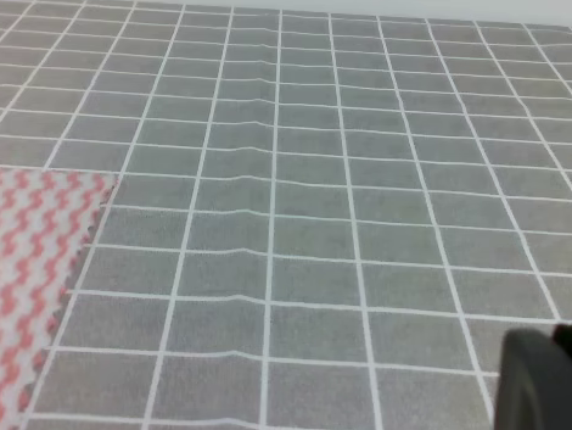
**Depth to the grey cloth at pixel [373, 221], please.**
The camera is 16.9 inches from the grey cloth at pixel [373, 221].

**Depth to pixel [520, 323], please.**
The camera is 14.3 inches from pixel [520, 323].

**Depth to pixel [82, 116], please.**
The camera is 20.1 inches from pixel [82, 116].

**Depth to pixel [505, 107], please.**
The camera is 22.5 inches from pixel [505, 107].

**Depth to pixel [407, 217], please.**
The camera is 17.1 inches from pixel [407, 217].

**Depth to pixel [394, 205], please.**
The camera is 17.5 inches from pixel [394, 205].

